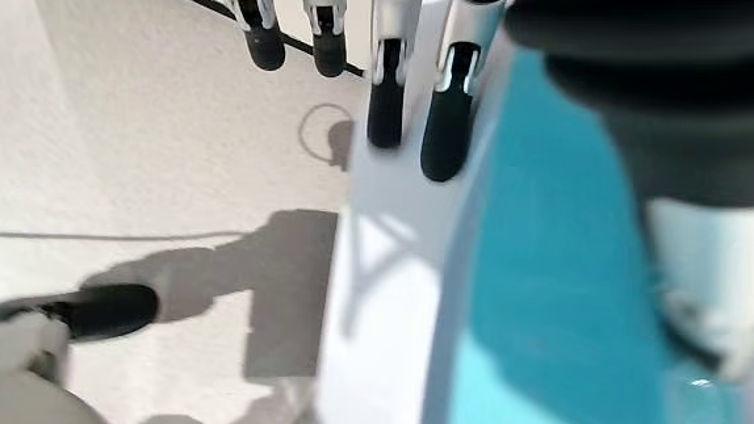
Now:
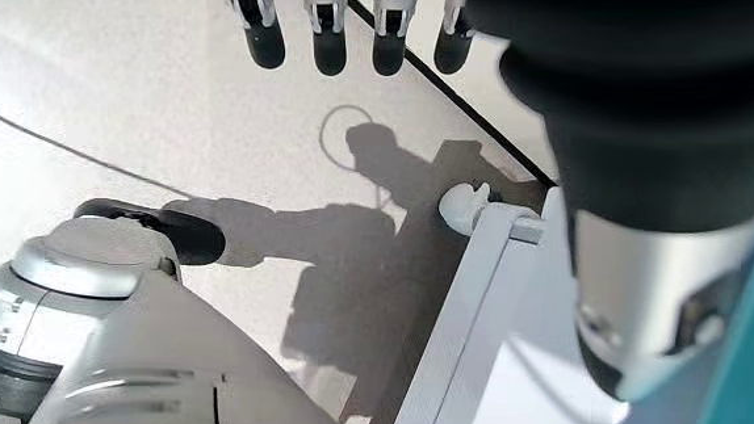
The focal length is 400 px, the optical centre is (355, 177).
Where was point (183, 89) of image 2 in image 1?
[59, 155]
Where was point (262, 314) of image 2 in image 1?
[227, 356]
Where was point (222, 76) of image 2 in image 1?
[100, 127]
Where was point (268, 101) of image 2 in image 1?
[162, 138]
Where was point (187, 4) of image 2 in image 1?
[33, 63]
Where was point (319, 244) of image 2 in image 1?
[267, 264]
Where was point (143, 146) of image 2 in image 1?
[32, 228]
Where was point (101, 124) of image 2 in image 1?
out of view
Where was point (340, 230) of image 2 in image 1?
[285, 242]
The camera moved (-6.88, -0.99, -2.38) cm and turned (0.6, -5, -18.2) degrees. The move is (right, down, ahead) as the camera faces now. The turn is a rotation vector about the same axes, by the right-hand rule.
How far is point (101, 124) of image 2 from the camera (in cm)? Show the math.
Same point in image 1: out of view, so can't triangulate
Estimated depth ≈ 58.5 cm
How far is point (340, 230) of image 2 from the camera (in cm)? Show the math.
Same point in image 1: (285, 242)
Lens distortion: small
With the camera's turn undone = (285, 242) rotated by (-0.6, 5, 18.2) degrees = (303, 226)
Parallax in x = 303 − 340 = -37 px
Pixels from centre = 303 − 355 = -52 px
Depth = (focal length × move right − pixels from centre × move ahead) / parallax = (400 × (-6.88) − (-52) × (-2.38)) / (-37) = (-2752 − 123.76) / (-37) = -2875.76 / (-37) = 77.7 cm
